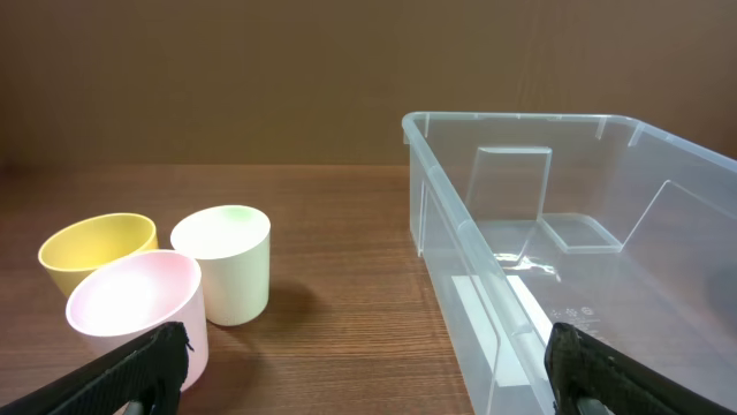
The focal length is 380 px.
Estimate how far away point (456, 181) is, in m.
0.446
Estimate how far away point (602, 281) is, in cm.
38.1
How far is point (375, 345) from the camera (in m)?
0.307
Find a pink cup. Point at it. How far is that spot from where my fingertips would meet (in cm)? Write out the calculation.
Where the fingertips would meet: at (364, 341), depth ≈ 9.5 cm
Pink cup: at (138, 304), depth ≈ 27.6 cm
Ahead = object depth - fingertip depth = 27.6 - 9.5 = 18.1 cm
Right of the fingertips ≈ -17.0 cm
Down from the fingertips ≈ 3.8 cm
Total distance = √(ahead² + right² + down²) = √(18.1² + (-17.0)² + 3.8²) = 25.1 cm
